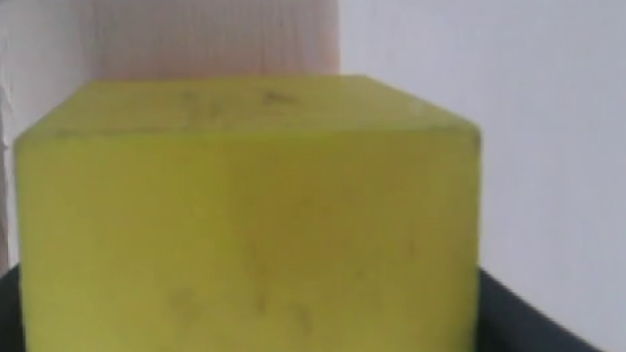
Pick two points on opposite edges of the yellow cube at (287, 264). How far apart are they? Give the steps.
Physical span ≈ 5.5 cm
Edge pixels: (21, 264), (476, 264)
Span in the image = 476 - 21 = 455 px
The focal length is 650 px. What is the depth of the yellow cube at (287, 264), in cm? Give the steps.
Distance = focal length * physical span / span in the image = 650 * 5.5 / 455 = 7.9 cm
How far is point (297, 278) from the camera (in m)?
0.079
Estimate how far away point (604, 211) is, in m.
0.271
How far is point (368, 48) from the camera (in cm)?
24.4
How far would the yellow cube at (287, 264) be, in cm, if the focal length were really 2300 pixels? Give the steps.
Distance = focal length * physical span / span in the image = 2300 * 5.5 / 455 = 27.8 cm
